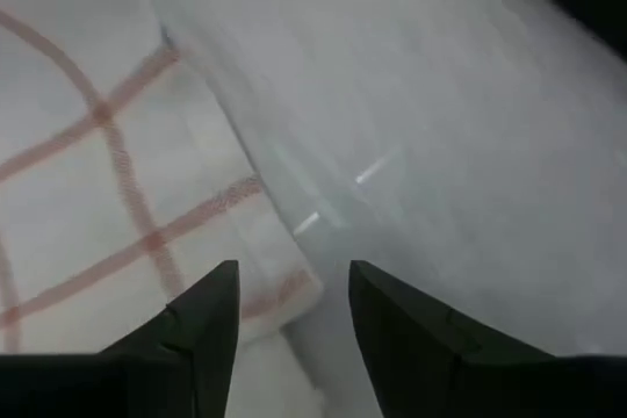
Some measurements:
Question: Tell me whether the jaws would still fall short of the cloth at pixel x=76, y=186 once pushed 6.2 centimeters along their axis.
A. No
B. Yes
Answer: A.

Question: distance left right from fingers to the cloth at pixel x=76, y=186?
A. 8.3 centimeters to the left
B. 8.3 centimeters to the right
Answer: A.

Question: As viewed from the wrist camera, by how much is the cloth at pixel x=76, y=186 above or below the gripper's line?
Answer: 1.2 centimeters up.

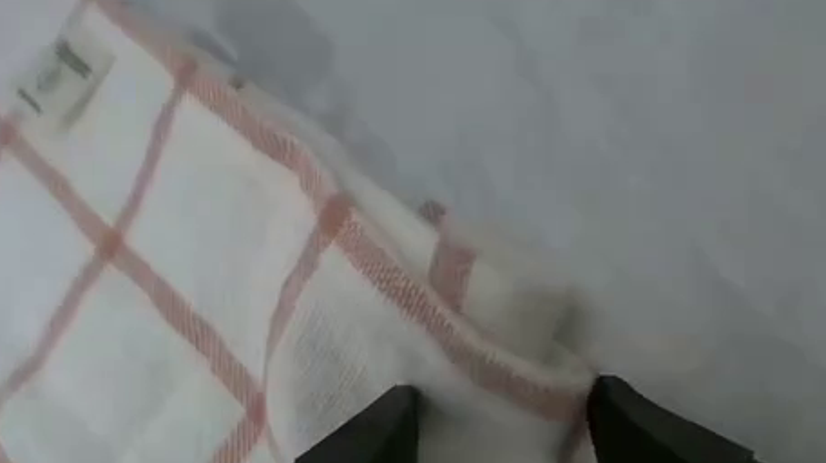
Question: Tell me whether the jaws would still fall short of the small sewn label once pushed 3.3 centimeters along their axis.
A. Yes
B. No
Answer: A.

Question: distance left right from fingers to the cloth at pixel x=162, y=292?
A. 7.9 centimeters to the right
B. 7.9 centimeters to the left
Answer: B.

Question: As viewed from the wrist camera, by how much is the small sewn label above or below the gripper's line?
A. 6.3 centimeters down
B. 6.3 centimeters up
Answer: B.

